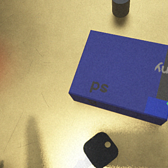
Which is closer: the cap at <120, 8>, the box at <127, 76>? box
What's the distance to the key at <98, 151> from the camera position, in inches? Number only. 5.8
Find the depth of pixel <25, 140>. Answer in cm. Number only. 15.9
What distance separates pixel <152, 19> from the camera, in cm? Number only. 17.7
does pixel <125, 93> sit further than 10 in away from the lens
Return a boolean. False
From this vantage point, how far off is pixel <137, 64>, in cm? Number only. 14.3
